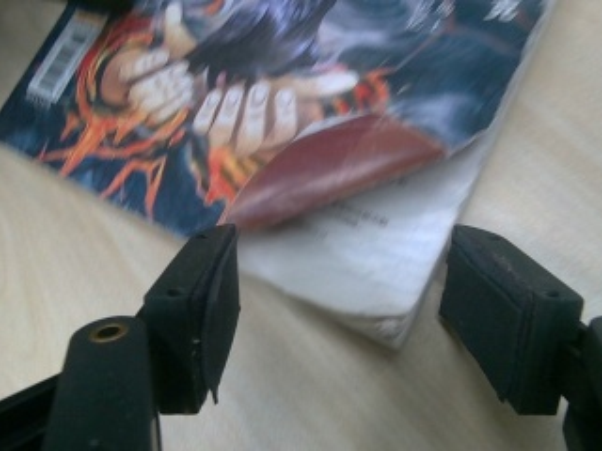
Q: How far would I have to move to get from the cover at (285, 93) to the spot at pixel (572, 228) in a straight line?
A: Around 90 mm.
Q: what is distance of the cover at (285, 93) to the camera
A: Depth: 130 mm.
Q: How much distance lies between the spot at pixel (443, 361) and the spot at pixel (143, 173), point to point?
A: About 110 mm.
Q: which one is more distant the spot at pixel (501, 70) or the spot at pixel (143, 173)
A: The farther one is the spot at pixel (143, 173).
